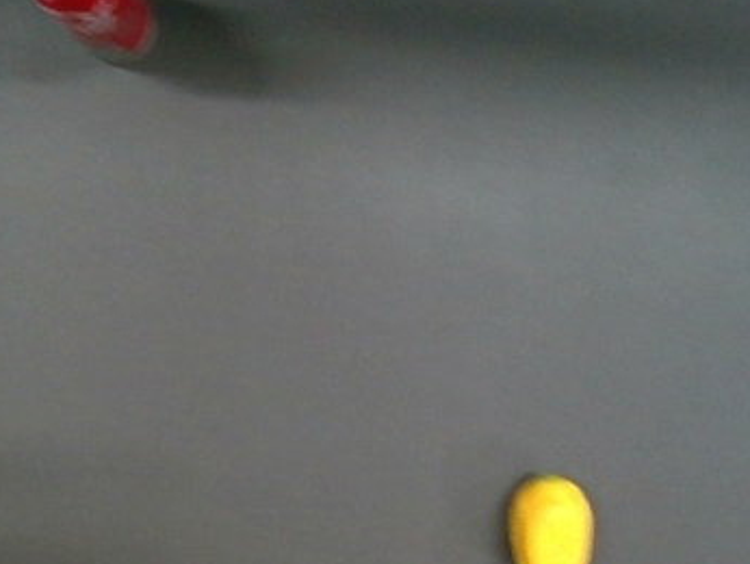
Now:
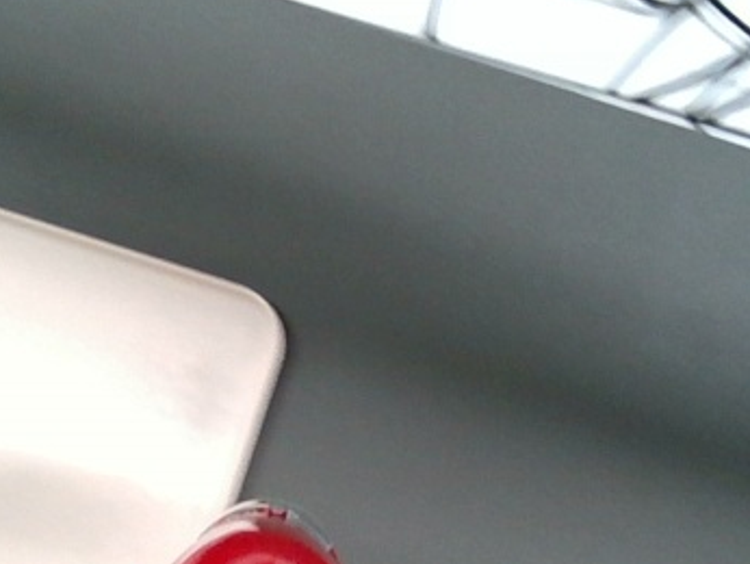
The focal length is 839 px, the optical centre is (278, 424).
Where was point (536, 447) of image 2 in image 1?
[227, 46]
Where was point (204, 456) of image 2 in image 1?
out of view
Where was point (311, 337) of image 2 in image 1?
out of view
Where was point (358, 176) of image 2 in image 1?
out of view
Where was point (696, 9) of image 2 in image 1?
out of view
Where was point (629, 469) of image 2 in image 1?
[318, 47]
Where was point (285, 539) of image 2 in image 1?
moved
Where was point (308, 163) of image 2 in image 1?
out of view
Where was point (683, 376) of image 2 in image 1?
out of view
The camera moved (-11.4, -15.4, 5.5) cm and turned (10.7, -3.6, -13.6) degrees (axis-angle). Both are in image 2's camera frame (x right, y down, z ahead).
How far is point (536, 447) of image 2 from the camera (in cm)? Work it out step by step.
In image 1: (227, 46)
Lens distortion: small
With the camera's turn undone = (227, 46) rotated by (-10.7, 3.6, 13.6) degrees = (348, 225)
Parallax in y = 225 − 447 = -222 px
Pixels from centre = 225 − 424 = -199 px
Depth = (focal length × move down − pixels from centre × move ahead) ÷ parallax = (839 × (-15.4) − (-199) × 5.5) ÷ (-222) = (-12920.6 − (-1094.5)) ÷ (-222) = -11826.1 ÷ (-222) = 53.3 cm
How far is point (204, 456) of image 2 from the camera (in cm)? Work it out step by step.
In image 1: out of view, so can't triangulate
Depth by eye ≈ 53.6 cm
